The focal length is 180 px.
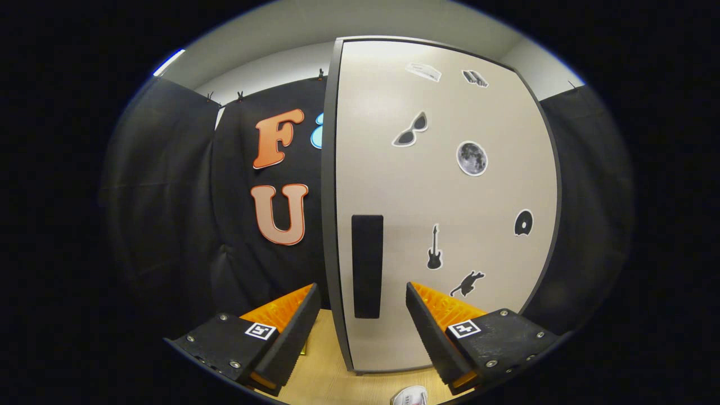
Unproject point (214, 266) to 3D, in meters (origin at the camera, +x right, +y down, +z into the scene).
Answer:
(-0.731, 0.317, 0.625)

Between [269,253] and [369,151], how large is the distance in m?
0.765

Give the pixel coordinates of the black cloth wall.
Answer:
(169, 196)

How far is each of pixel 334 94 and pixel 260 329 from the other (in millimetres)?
313

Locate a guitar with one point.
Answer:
(433, 252)

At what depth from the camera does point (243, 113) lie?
0.693 metres

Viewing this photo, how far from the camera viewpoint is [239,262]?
2.399 feet

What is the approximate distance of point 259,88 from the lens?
27.05 inches

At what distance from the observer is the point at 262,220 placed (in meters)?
0.739

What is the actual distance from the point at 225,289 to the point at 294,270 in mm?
418

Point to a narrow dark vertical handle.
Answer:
[368,266]

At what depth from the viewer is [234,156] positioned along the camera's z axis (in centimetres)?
70.8

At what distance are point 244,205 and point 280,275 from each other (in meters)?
0.420

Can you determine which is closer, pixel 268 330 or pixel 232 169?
pixel 268 330

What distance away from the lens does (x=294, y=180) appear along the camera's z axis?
2.303 ft

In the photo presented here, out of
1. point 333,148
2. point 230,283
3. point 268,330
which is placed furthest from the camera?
point 230,283

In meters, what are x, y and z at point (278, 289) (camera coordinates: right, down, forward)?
(-0.438, 0.464, 0.775)

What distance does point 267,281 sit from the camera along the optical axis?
781 millimetres

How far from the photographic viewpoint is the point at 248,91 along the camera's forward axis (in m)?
0.691

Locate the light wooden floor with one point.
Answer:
(325, 371)

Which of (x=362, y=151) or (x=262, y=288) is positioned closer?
(x=362, y=151)

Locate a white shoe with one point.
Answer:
[410, 396]

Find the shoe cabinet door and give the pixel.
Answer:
(444, 192)
